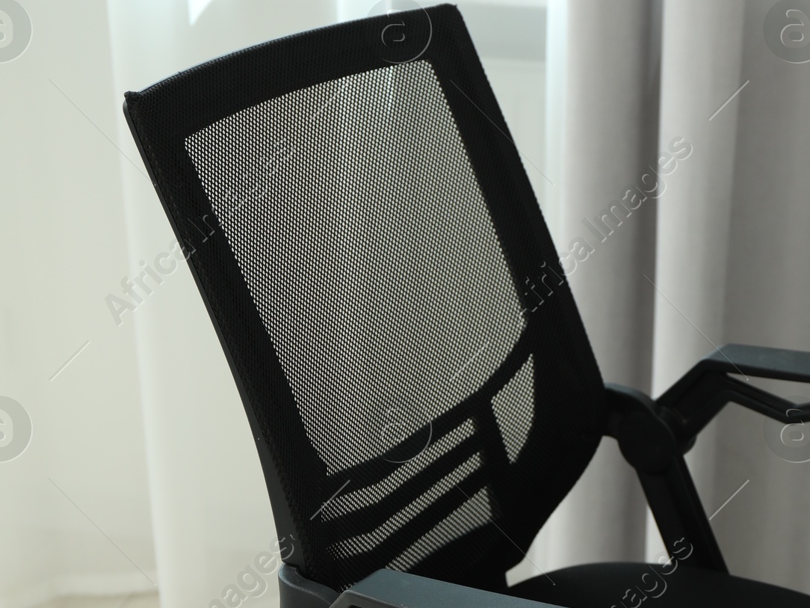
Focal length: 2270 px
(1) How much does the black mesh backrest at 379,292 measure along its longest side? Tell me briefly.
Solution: 0.45 m, roughly.
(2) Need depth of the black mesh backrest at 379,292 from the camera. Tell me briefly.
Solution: Around 1.75 m.
